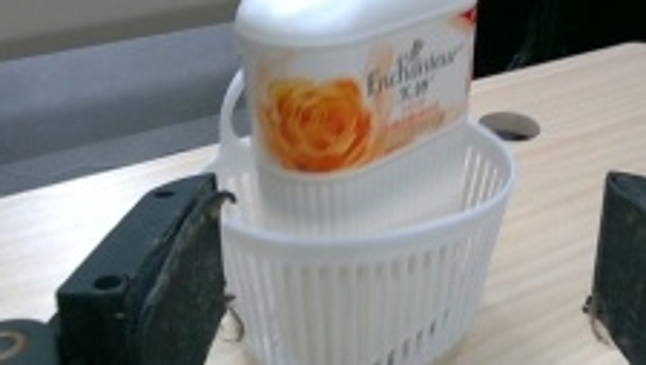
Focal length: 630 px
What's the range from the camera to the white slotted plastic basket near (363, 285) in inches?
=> 9.7in
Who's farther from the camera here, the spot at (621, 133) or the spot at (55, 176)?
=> the spot at (55, 176)
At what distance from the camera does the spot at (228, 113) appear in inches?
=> 11.1in
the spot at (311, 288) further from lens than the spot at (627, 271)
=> yes
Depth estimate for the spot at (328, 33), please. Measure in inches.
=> 7.8in
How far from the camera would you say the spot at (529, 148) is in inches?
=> 18.5in
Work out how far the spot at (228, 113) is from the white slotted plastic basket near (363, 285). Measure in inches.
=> 3.9in
